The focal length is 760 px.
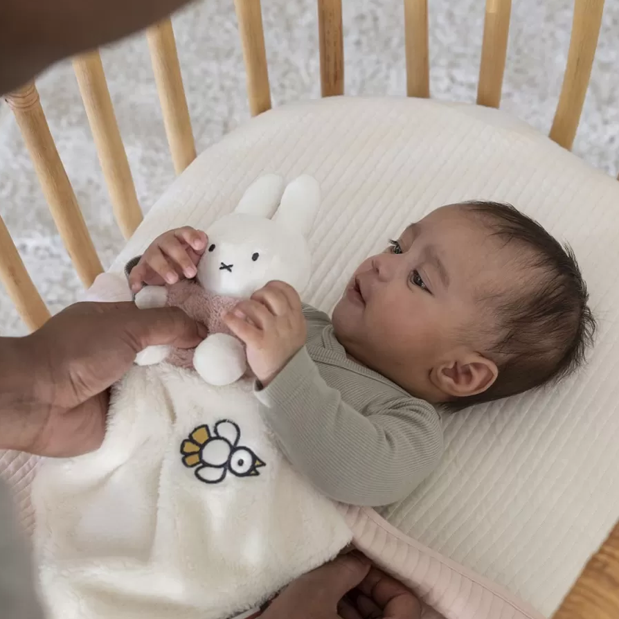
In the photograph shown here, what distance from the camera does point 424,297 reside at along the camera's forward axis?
2.59ft

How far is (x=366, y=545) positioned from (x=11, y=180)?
1.19 metres

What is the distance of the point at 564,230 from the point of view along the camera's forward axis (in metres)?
0.97

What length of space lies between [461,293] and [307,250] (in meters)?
0.17

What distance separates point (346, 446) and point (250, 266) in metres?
0.18

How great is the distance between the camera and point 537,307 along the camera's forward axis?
770 mm

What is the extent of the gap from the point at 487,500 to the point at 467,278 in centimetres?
23

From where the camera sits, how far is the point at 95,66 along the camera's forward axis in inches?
35.9

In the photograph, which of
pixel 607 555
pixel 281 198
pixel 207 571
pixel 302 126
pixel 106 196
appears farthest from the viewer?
pixel 106 196

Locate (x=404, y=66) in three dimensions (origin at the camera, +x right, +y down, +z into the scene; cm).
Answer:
(21, -55, 171)

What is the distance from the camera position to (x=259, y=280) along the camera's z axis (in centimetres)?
69

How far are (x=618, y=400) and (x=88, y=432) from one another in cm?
57

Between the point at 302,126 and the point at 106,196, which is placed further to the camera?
the point at 106,196

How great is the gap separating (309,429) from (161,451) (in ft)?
0.45

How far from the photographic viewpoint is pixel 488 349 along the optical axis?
0.78 metres

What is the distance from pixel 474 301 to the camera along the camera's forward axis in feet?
2.54

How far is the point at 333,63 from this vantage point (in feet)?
3.60

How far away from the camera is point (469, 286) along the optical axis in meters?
0.78

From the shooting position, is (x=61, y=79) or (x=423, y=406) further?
(x=61, y=79)

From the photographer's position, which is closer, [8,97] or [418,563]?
[418,563]

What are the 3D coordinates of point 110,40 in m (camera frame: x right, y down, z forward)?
(-0.07, -0.10, 0.27)

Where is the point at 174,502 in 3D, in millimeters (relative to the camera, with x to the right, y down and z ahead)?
(-118, 168, 666)

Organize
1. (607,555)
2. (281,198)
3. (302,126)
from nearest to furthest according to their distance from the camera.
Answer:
1. (607,555)
2. (281,198)
3. (302,126)
